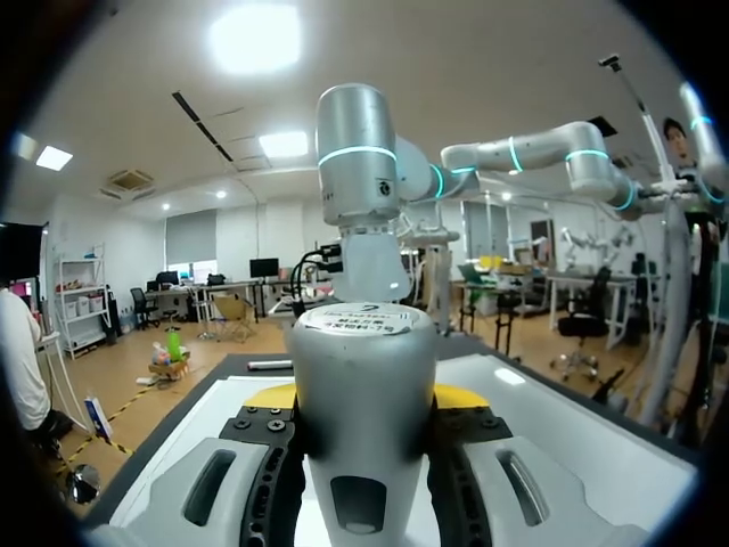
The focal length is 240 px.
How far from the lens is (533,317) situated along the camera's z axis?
11.099 ft

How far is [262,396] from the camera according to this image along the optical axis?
85mm

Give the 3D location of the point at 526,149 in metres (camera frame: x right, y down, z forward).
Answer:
(0.385, -0.326, 0.436)

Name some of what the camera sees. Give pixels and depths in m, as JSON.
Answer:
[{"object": "silver-grey cylindrical inspection probe", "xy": [365, 342], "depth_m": 0.066}]

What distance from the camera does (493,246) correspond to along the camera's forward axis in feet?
14.923

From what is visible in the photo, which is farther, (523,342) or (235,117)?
(523,342)

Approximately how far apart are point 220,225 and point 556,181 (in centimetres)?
698.3

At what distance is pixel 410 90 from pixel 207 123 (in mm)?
2158

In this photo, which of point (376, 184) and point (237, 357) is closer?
point (376, 184)

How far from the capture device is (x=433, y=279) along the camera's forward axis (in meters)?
2.210

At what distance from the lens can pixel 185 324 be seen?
152.05 inches

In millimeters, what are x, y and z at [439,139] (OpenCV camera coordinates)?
(938, -1951, 2795)

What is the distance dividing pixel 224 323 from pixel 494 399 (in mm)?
4220

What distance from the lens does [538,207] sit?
171.93 inches

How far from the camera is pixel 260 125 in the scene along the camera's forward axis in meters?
2.122

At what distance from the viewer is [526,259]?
3.533 metres

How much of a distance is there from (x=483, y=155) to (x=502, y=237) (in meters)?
4.792

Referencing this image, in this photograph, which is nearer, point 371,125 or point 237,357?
point 371,125
